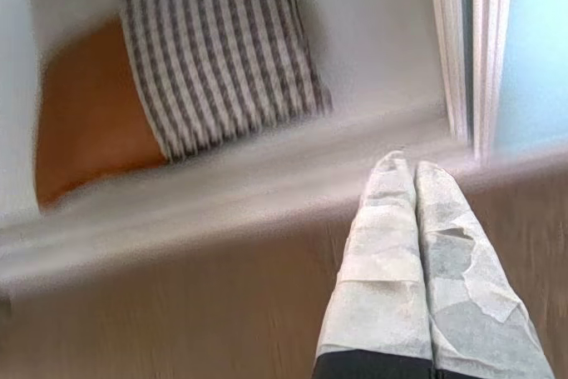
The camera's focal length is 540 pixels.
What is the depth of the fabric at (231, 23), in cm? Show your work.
Physical size: about 22.6 cm
Opposite edges: (130, 54), (295, 5)
Apparent size = sqrt((295 - 130)^2 + (54 - 5)^2) = 172 px
Depth = focal length * physical size / apparent size = 540 * 22.6 / 172 = 71.0 cm
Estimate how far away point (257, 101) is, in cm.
66.7
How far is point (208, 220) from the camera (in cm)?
77.7
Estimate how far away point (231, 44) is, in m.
0.68
